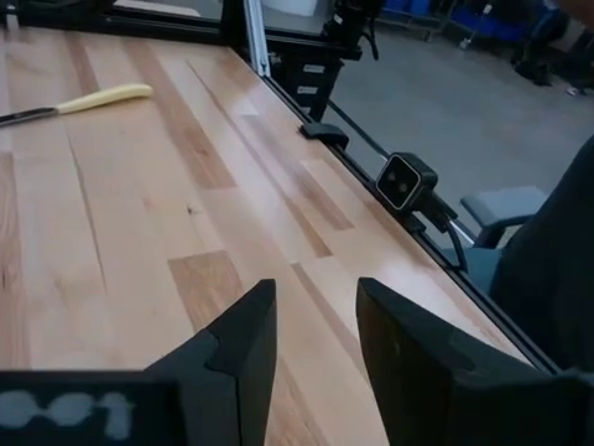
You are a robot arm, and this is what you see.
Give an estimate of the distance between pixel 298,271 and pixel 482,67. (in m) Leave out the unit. 5.574
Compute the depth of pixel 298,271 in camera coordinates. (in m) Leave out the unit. 0.314
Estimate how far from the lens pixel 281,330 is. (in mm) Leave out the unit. 268
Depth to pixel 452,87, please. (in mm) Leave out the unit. 4079
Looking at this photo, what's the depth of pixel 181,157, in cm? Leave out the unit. 38.5
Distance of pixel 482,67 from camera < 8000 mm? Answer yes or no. yes
